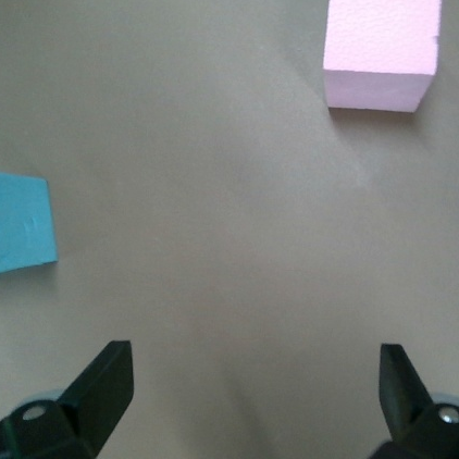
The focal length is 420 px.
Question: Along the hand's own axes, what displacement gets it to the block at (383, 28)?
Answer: right: 63 millimetres, up: 144 millimetres, forward: 79 millimetres

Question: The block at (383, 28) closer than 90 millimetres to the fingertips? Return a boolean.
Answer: false

